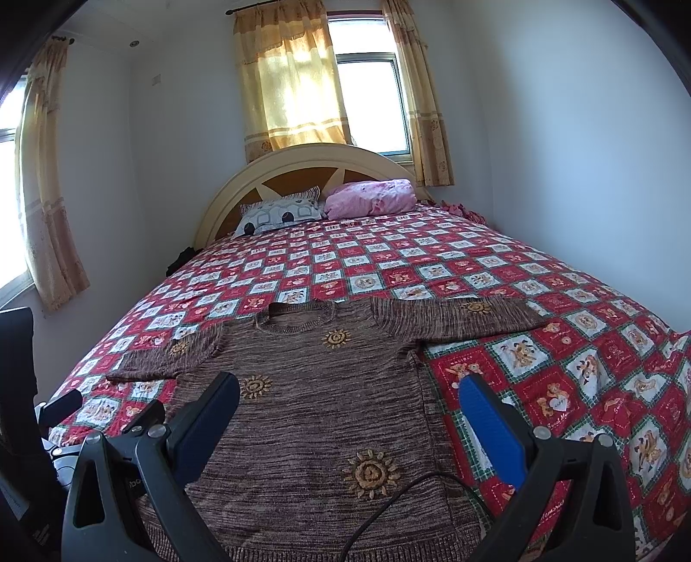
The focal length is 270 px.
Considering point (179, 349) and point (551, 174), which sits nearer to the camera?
point (179, 349)

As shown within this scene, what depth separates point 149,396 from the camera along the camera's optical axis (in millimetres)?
356

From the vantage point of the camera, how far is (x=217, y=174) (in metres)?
1.670

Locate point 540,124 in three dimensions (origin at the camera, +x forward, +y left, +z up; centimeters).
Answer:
(107.6, -121.9, 109.5)

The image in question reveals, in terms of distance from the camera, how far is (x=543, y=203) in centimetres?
133.2

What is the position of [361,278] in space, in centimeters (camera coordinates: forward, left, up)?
(66.7, -3.3, 4.6)

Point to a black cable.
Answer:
[385, 506]

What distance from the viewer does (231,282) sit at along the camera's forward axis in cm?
85.8

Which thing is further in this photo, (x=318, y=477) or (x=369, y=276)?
(x=369, y=276)

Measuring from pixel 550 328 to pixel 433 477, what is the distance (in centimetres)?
31.7

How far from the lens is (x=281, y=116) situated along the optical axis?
4.994 ft

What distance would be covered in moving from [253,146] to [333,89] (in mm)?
715

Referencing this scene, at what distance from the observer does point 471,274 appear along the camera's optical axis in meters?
0.610

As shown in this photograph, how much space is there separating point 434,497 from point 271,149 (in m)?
2.007

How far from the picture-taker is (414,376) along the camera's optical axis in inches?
12.65

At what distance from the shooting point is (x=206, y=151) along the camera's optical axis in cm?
158.5

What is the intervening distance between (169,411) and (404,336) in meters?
0.395

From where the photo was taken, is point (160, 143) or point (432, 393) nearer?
point (432, 393)
